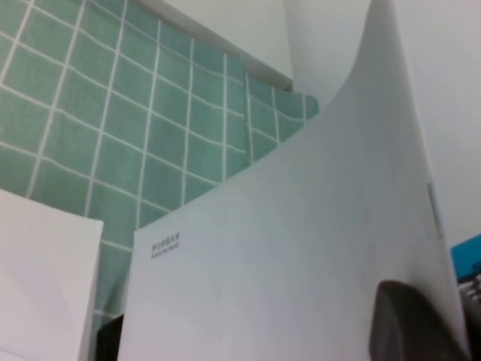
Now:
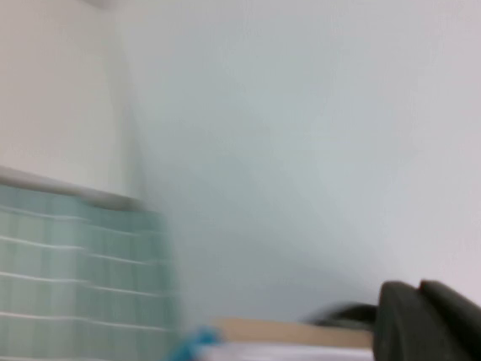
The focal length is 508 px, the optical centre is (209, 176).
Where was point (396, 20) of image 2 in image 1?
out of view
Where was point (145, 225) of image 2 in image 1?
[284, 105]
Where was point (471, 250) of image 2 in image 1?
out of view
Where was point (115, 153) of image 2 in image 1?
[268, 15]
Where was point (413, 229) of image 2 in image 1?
out of view
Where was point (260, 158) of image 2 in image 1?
[474, 38]
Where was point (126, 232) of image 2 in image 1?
[264, 106]
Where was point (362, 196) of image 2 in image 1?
out of view
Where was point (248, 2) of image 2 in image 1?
out of view
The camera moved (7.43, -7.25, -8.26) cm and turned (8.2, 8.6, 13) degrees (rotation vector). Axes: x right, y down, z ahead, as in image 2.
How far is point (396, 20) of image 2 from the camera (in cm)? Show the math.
Same point in image 1: out of view, so can't triangulate
Depth ≈ 44.8 cm
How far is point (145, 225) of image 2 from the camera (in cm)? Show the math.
Same point in image 1: (284, 105)
Lens distortion: small
Without the rotation = (284, 105) rotated by (-8.2, -8.6, -13) degrees = (198, 172)
Parallax in x = 198 - 145 = 53 px
Pixels from centre = 198 - 209 = -11 px
Depth = (focal length × move right - pixels from centre × move ahead) / parallax = (508 × 7.43 - (-11) × (-8.26)) / 53 = (3774.44 - 90.86) / 53 = 3683.58 / 53 = 69.5 cm
